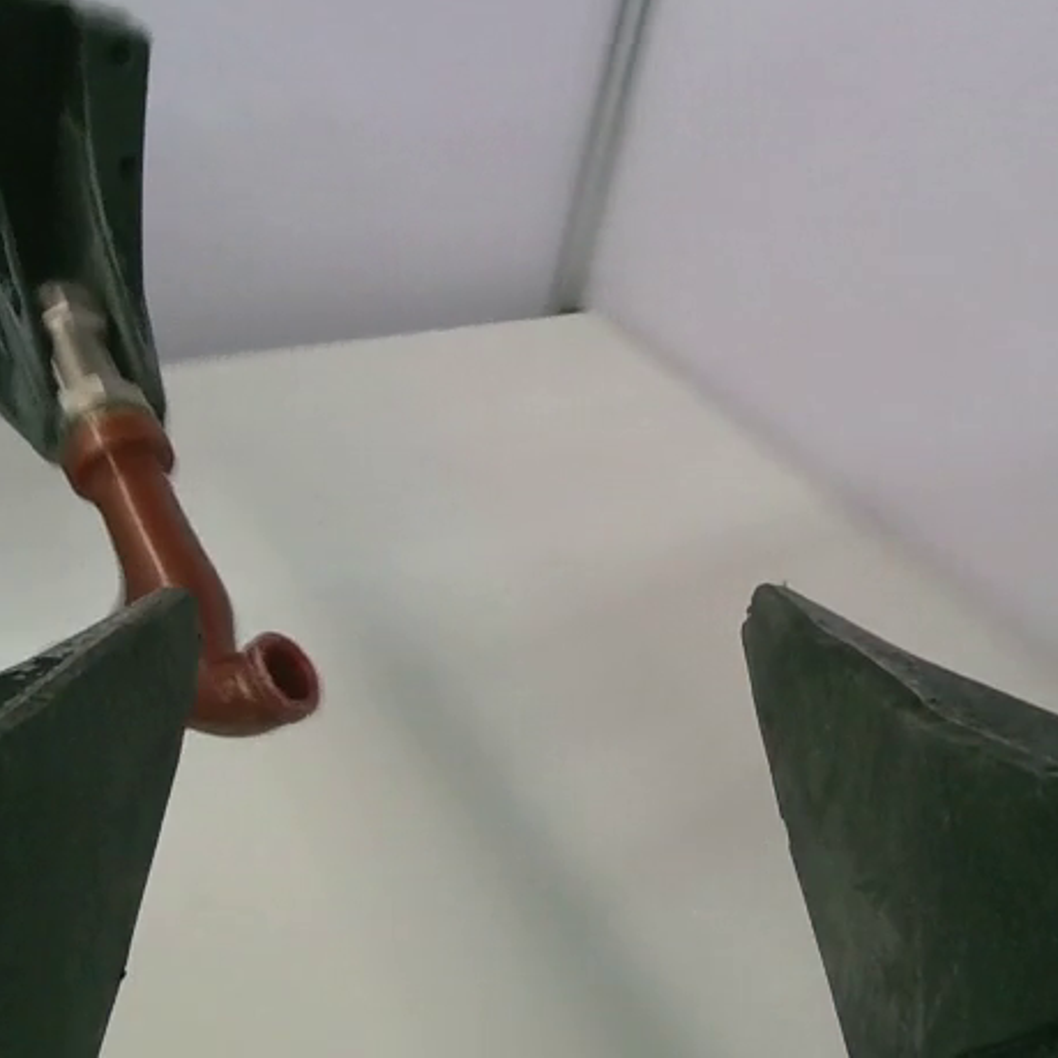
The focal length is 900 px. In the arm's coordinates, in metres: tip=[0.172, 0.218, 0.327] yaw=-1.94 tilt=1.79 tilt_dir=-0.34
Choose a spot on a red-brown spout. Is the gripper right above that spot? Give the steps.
Red-brown spout: at (261, 688)
Going straight down, the gripper lands: below the picture
Offset right in the picture ≈ -0.037 m
Offset up in the picture ≈ 0.013 m
Picture right, in the arm's axes = (cos(yaw), sin(yaw)) = (cos(-1.94), sin(-1.94)) = (-0.361, -0.933)
Picture up, in the arm's axes = (-sin(yaw), cos(yaw)) = (0.933, -0.361)
Move = offset right × picture right + offset up × picture up = -0.037 × (-0.361, -0.933) + 0.013 × (0.933, -0.361) = (0.025, 0.030) m
Goal = tip + move = (0.172, 0.218) + (0.025, 0.030) = (0.197, 0.248) m
Length of the move = √(0.025² + 0.030²) = 0.039 m
Lined up (within 0.02 m)? 0.039 ≥ 0.02, so no
